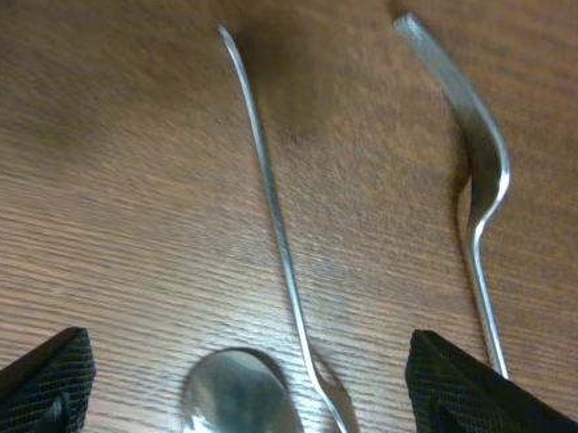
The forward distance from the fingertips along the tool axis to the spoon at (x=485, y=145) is 7 cm.
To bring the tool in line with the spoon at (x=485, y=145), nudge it right.
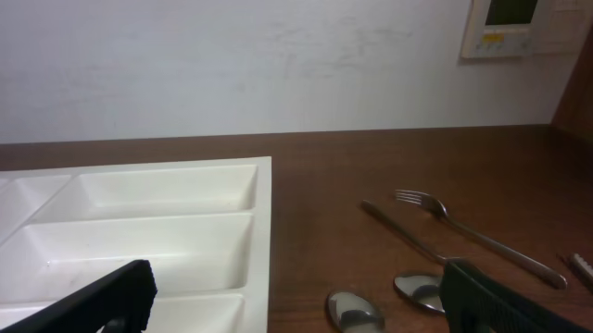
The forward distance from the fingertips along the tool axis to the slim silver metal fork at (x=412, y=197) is 29 cm.
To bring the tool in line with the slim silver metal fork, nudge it right.
